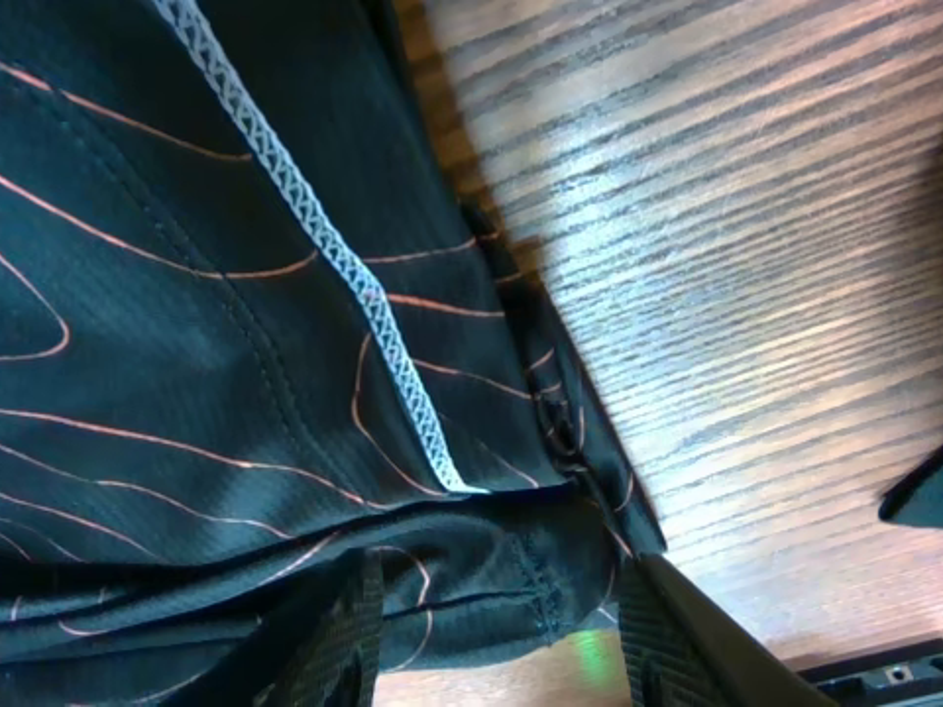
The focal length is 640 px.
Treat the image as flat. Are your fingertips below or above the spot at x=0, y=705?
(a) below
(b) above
(b)
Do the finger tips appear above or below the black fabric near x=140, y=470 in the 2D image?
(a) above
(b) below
(b)
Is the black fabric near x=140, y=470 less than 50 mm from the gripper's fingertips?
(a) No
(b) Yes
(a)
